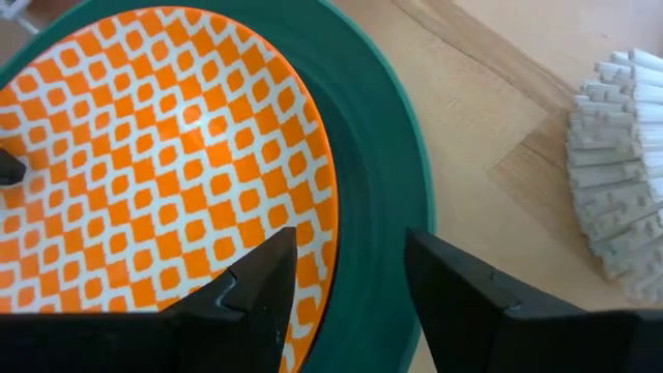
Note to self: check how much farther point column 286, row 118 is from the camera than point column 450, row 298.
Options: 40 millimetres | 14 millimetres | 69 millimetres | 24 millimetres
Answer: 69 millimetres
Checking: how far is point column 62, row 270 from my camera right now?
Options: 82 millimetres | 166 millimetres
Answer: 166 millimetres
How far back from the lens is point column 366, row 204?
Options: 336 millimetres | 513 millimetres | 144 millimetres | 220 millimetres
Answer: 144 millimetres
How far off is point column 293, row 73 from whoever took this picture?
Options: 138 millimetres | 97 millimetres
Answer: 138 millimetres
